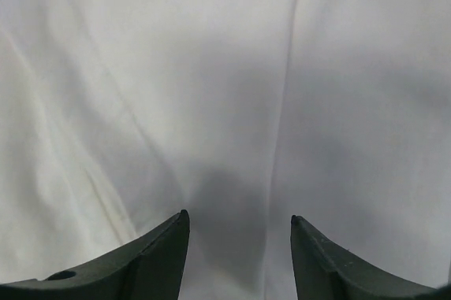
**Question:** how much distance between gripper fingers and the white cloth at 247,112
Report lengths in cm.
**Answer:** 5.2

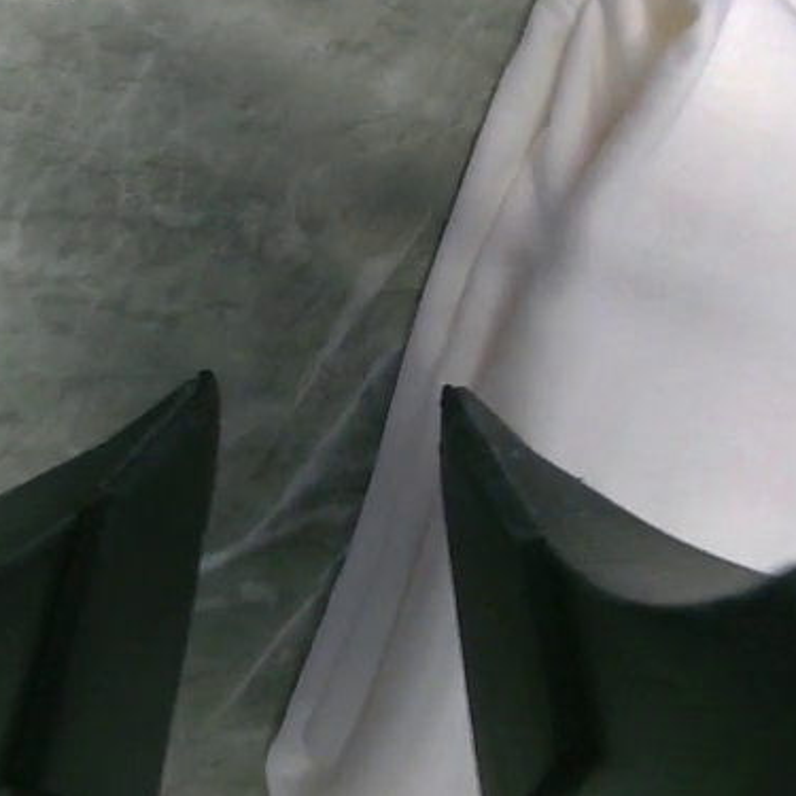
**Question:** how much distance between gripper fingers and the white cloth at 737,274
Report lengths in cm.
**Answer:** 8.7

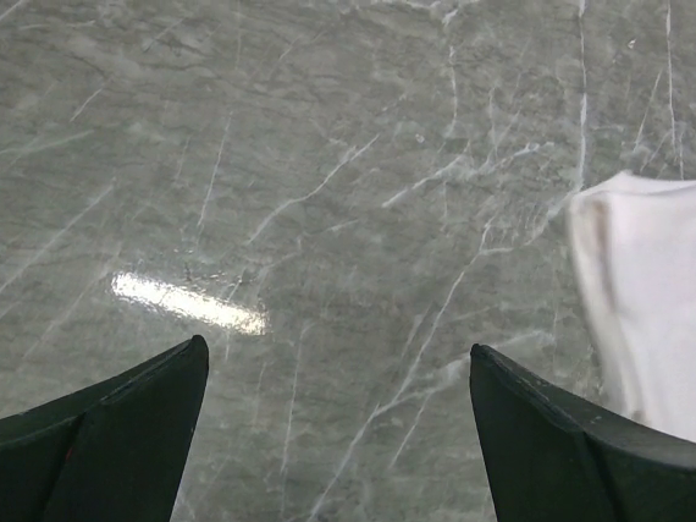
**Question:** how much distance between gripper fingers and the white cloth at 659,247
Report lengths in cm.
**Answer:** 38.4

